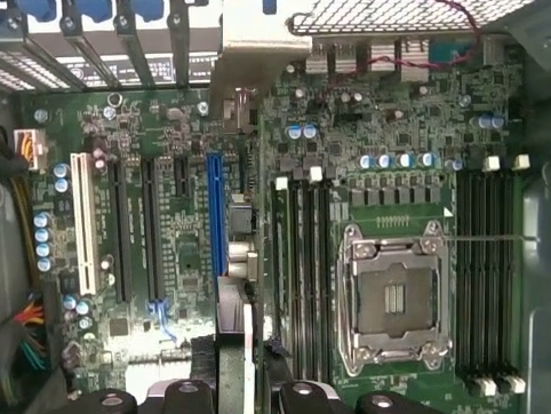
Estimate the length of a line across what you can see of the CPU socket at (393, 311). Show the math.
True size ≈ 8.3 cm
Opposite edges: (391, 238), (395, 360)
Apparent size = sqrt((395 - 391)^2 + (360 - 238)^2) = 122 px
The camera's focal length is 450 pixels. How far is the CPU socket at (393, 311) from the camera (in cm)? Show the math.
Distance = focal length * true size / apparent size = 450 * 8.3 / 122 = 30.6 cm
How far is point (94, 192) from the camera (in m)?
0.281
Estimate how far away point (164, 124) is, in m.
0.282
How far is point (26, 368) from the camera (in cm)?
25.4
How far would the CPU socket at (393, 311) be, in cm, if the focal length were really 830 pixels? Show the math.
Distance = focal length * true size / apparent size = 830 * 8.3 / 122 = 56.5 cm
